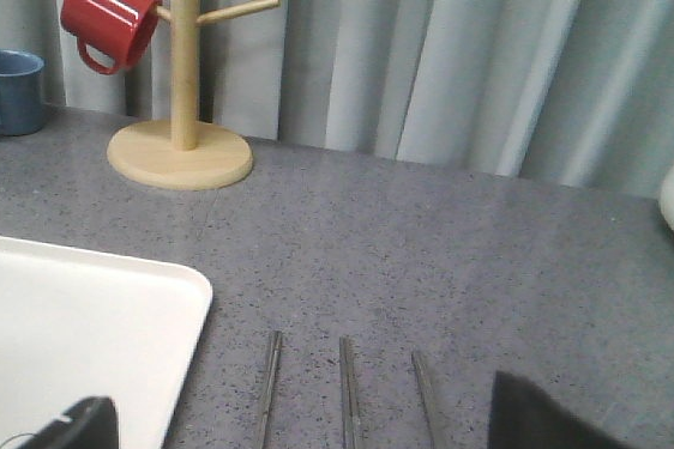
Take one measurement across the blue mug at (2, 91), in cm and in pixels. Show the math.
True span ≈ 9.0 cm
Endpoints: (2, 49), (2, 134)
Span in pixels = 134 - 49 = 85 px
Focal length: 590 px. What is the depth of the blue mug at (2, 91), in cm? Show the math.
Depth = focal length · true span / span in pixels = 590 · 9.0 / 85 = 62.5 cm
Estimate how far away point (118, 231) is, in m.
0.498
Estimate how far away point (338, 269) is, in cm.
49.6
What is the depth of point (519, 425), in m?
0.102
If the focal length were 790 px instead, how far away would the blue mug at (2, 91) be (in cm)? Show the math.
Depth = focal length · true span / span in pixels = 790 · 9.0 / 85 = 83.6 cm
